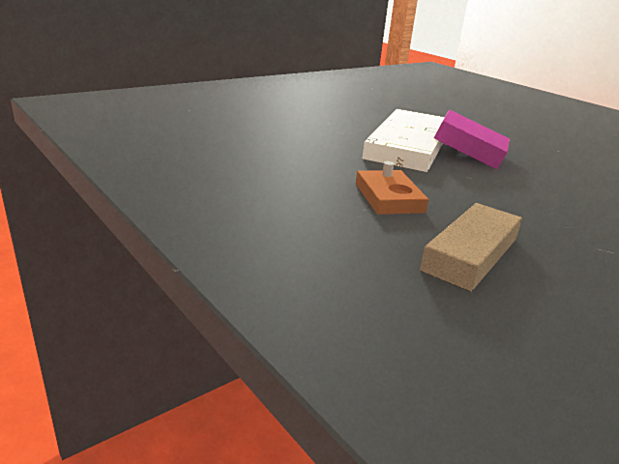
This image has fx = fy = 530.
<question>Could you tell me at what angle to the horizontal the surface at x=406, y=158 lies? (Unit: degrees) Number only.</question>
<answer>90</answer>
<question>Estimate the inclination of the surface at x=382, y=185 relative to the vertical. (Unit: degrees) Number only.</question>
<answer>90</answer>
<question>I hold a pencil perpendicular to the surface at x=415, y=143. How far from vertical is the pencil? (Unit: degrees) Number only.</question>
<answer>0</answer>
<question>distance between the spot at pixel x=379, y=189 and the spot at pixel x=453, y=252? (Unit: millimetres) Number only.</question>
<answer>112</answer>
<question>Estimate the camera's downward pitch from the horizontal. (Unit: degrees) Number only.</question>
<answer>28</answer>
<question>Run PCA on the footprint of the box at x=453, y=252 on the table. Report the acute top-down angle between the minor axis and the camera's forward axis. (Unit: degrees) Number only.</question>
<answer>54</answer>
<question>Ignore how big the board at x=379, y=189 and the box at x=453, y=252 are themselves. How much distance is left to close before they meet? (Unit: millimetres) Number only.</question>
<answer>35</answer>
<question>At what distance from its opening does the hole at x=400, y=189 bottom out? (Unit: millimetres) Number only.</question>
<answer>5</answer>
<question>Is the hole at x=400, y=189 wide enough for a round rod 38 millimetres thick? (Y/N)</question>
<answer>N</answer>
